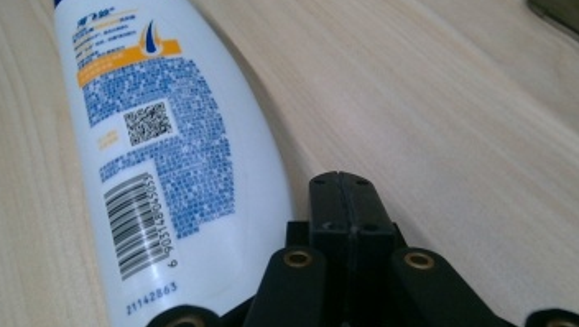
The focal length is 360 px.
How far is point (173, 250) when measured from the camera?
10.2 cm

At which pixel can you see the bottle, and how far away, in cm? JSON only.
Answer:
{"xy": [158, 156], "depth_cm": 11.2}

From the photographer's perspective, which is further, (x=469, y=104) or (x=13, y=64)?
(x=13, y=64)

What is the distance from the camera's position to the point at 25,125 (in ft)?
0.53

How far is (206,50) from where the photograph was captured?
0.13 metres

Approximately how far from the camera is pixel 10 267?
132 mm

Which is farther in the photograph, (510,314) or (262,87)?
(262,87)

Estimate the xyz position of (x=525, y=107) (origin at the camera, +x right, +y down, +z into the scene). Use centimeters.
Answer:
(8.8, -2.1, 13.0)

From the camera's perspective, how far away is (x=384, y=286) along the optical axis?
0.07 metres

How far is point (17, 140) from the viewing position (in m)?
0.16

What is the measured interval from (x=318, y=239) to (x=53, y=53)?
0.18 m

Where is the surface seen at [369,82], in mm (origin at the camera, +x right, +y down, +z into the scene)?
(33, -33, 146)

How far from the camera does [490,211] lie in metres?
0.12

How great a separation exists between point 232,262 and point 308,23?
0.12 meters

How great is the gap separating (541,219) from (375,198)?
0.220 feet

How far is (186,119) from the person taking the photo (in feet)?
0.38

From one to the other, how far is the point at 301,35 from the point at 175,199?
0.317ft

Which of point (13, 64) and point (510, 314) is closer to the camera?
point (510, 314)
